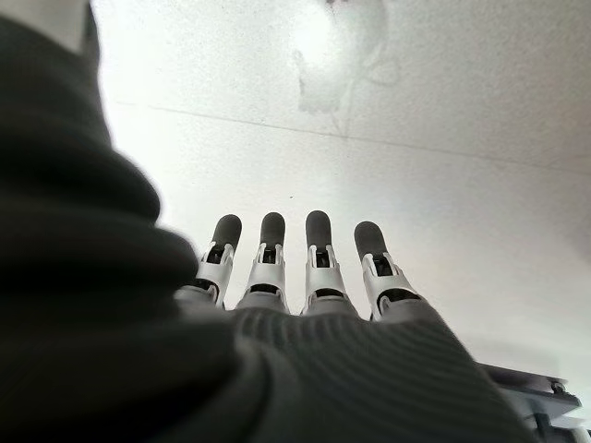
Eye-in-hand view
Comparing how far the surface at (509, 122) and the surface at (464, 29) are from the camera, the farther is the surface at (509, 122).
The surface at (483, 38) has a depth from the camera of 0.464 m.
The surface at (462, 186) has a depth from the camera of 0.632 m.
Relative to the camera, the surface at (358, 153) sits at a depth of 0.630 m.
The distance separating the surface at (541, 34) and the surface at (483, 38) is roughly 0.092 m.
The 3D distance between the surface at (150, 46) and the surface at (509, 122) comes to 0.731 m.
